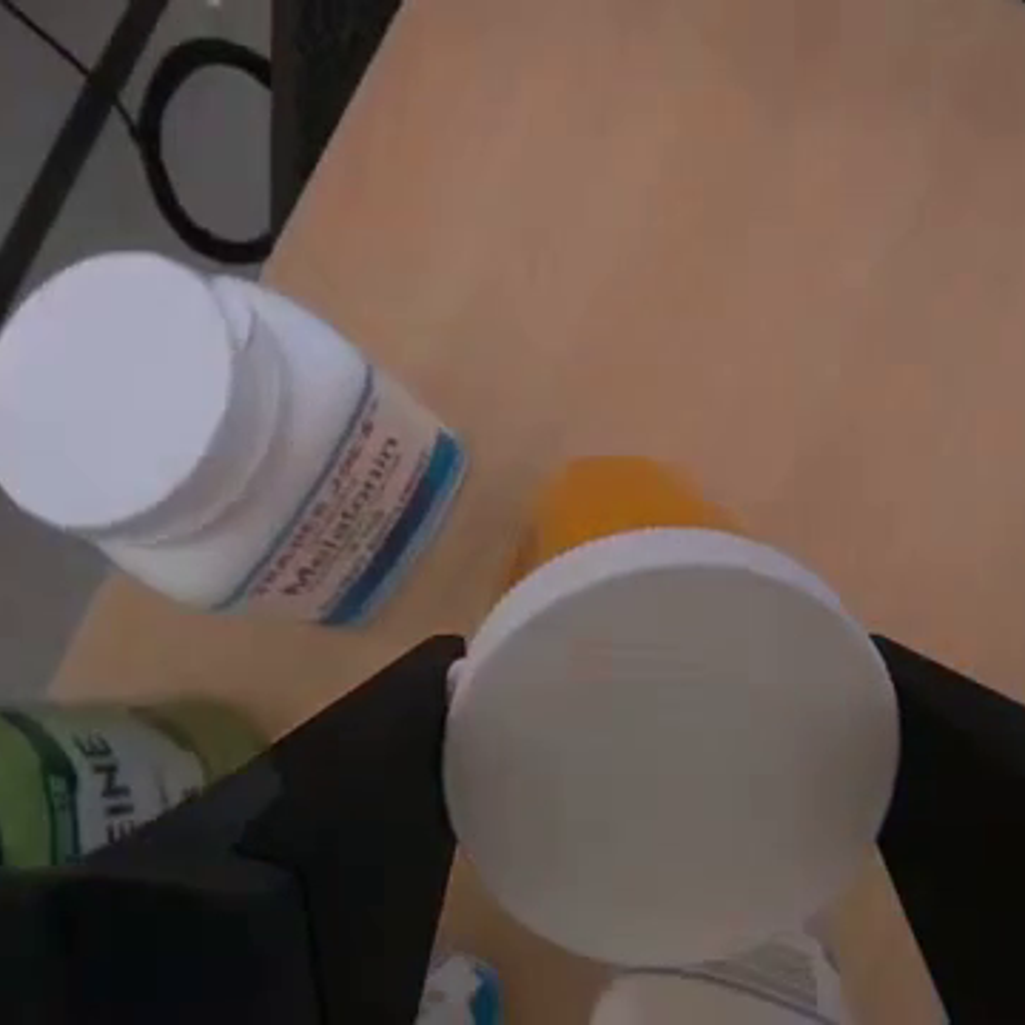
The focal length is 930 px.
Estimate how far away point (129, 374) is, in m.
0.12
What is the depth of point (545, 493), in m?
0.18
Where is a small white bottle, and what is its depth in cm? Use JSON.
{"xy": [203, 437], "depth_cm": 11.4}
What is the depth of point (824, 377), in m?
0.18
